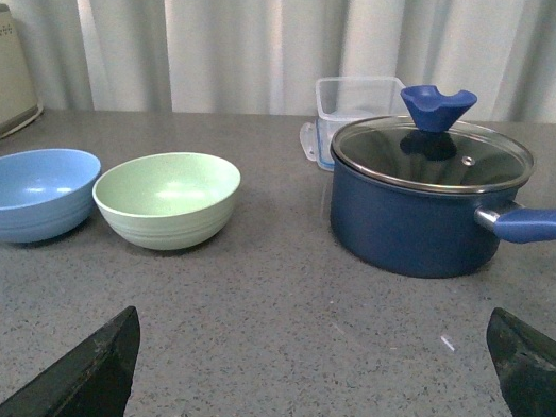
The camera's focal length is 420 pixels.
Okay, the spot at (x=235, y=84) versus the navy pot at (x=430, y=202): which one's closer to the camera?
navy pot at (x=430, y=202)
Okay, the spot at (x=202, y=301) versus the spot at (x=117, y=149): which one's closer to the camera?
spot at (x=202, y=301)
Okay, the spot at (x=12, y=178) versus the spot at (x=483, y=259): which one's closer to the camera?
spot at (x=483, y=259)
